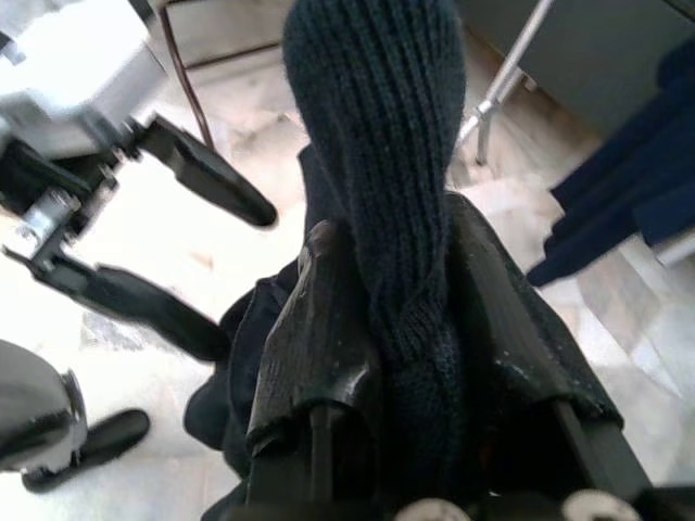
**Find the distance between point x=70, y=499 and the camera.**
67.5 cm

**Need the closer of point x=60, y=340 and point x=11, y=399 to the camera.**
point x=11, y=399

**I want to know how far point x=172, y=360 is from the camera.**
81.2 cm

